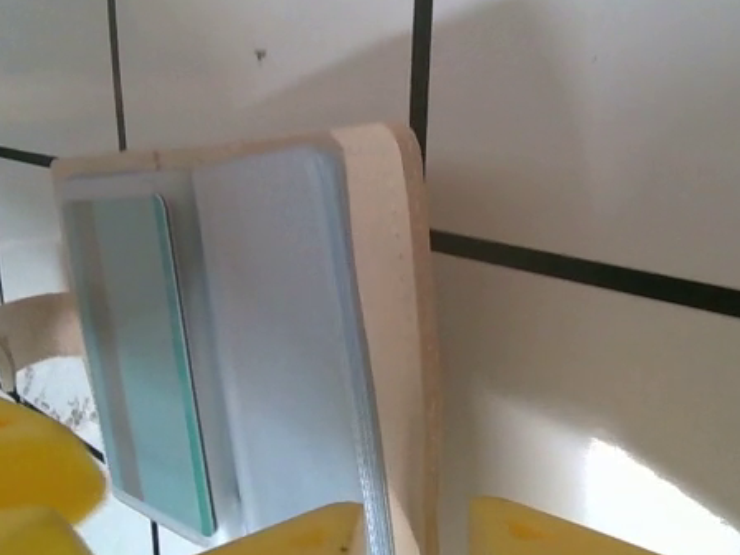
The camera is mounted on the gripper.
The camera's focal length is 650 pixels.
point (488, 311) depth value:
11.1 centimeters.
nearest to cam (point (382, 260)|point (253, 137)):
Point (382, 260).
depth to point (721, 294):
8.6 centimeters.
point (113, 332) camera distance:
18.0 centimeters.
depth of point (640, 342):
9.4 centimeters.
